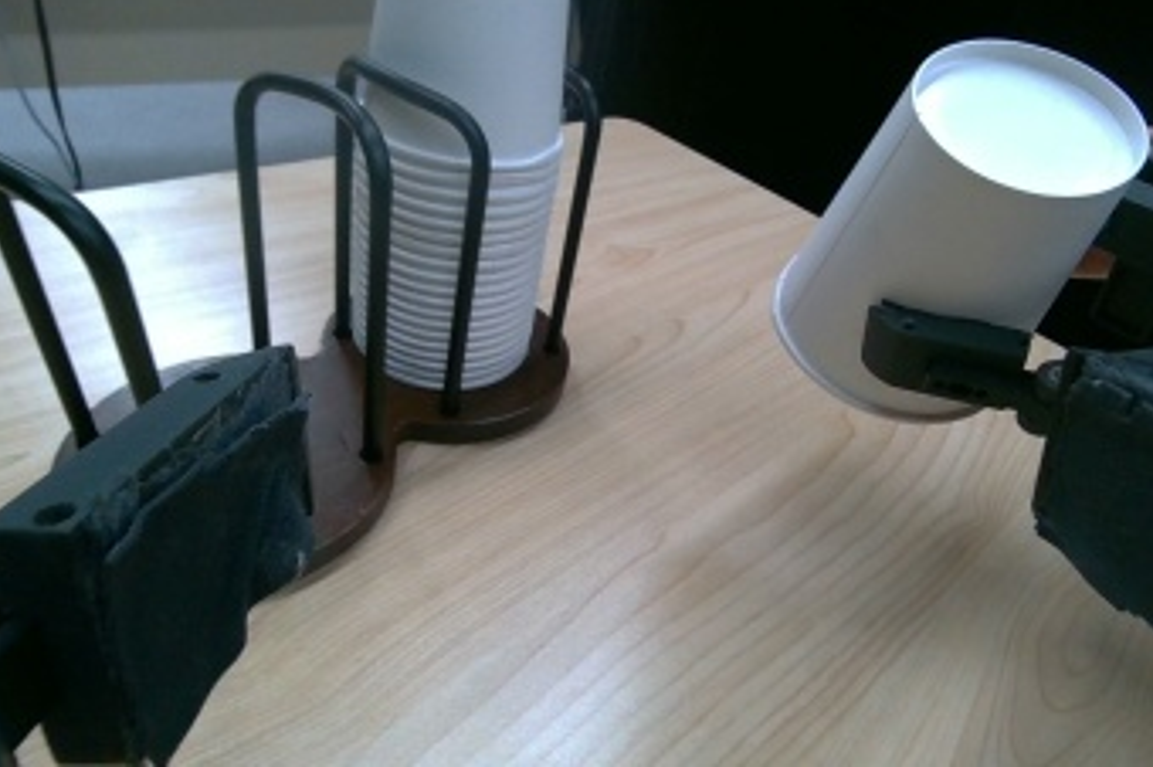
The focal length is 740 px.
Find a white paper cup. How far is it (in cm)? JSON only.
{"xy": [1002, 157], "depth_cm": 17.5}
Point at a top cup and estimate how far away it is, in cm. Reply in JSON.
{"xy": [469, 18], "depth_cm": 22.0}
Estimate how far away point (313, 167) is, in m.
0.461
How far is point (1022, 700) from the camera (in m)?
0.245
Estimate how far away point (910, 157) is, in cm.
18.3
